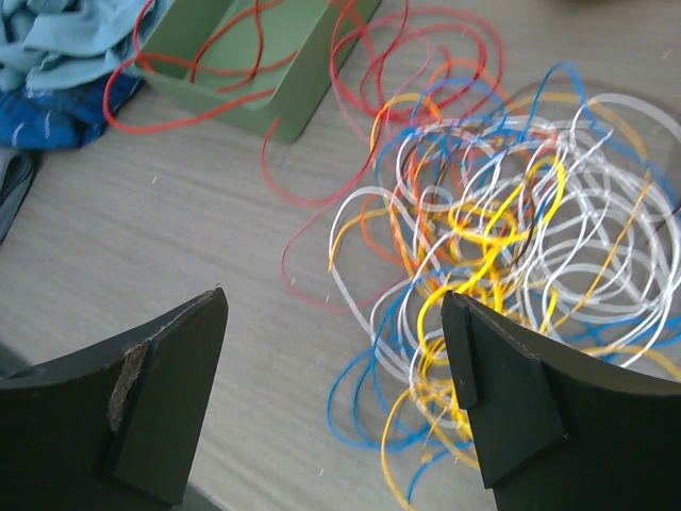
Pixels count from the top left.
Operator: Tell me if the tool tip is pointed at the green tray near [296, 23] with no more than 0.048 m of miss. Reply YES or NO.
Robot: NO
